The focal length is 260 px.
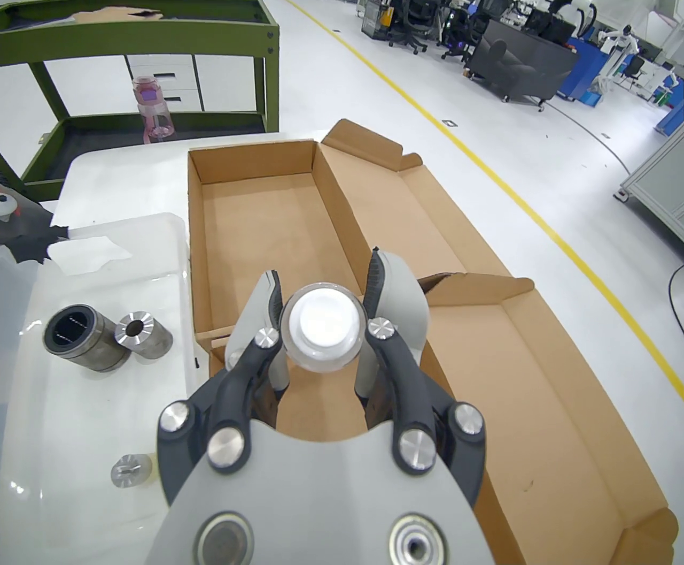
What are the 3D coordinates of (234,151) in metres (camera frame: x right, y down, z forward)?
(-0.161, -0.203, 0.419)

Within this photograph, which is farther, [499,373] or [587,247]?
[587,247]

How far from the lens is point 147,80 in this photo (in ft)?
2.017

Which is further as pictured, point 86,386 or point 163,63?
point 163,63

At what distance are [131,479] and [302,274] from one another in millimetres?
272

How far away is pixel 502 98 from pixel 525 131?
2.725 ft

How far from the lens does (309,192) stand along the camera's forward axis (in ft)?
1.530

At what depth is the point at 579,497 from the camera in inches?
9.37

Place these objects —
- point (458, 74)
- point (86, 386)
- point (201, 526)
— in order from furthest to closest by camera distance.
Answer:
point (458, 74) → point (86, 386) → point (201, 526)

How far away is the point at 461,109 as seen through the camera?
7.820ft

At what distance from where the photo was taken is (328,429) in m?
0.273

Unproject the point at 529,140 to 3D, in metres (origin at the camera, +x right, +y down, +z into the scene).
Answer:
(1.870, -1.265, 2.264)

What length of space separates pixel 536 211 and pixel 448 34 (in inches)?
143.59

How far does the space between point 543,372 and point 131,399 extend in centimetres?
52.0

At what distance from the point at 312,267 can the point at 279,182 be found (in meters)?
0.196

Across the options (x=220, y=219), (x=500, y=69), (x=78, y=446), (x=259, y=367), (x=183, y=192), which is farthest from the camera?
(x=500, y=69)

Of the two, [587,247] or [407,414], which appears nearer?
[407,414]

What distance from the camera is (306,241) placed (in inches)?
15.98

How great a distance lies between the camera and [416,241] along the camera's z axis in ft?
1.296

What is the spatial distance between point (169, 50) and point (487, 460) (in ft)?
2.576

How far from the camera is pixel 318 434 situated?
0.269m

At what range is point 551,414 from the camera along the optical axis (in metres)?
0.296

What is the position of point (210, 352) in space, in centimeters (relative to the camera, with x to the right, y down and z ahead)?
(-11.7, 7.5, 24.4)
